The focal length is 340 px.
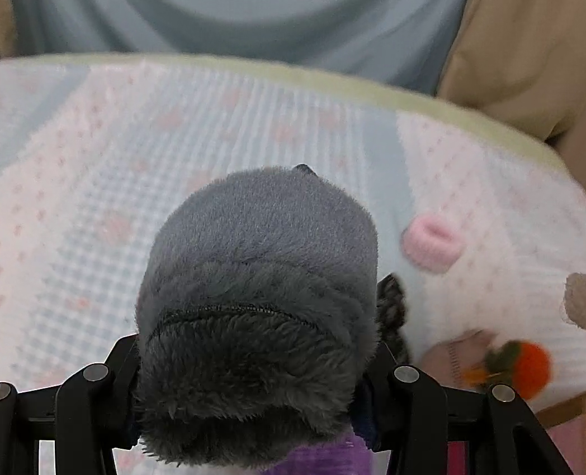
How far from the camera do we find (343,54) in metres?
0.76

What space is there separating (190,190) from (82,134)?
0.21m

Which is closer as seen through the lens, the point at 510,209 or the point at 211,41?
the point at 510,209

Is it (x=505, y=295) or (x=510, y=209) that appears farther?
(x=510, y=209)

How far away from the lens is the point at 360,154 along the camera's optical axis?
0.49 metres

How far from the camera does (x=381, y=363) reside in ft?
0.29

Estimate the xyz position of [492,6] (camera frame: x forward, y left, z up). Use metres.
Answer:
(0.486, -0.418, 0.448)

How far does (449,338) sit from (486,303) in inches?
3.13

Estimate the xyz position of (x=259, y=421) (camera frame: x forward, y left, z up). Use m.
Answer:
(0.082, 0.008, -0.049)

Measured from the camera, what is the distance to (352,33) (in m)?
0.72

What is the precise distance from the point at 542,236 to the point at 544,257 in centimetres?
4.5

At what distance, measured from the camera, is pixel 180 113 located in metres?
0.48

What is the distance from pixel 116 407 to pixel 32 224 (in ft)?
1.20

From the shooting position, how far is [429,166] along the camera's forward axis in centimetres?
50.3

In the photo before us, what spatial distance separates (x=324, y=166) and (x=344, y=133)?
0.311 ft

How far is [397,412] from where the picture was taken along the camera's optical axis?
0.237 feet

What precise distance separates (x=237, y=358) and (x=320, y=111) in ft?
1.74

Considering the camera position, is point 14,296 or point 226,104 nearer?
point 14,296

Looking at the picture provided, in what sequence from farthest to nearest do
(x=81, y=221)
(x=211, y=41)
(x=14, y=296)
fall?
1. (x=211, y=41)
2. (x=81, y=221)
3. (x=14, y=296)

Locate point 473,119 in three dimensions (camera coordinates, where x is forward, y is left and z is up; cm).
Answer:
(65.5, -40.7, 25.4)

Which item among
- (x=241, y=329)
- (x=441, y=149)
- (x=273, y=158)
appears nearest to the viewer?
(x=241, y=329)

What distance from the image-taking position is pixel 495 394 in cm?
7.0

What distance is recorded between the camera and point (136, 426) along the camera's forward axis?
0.07 metres
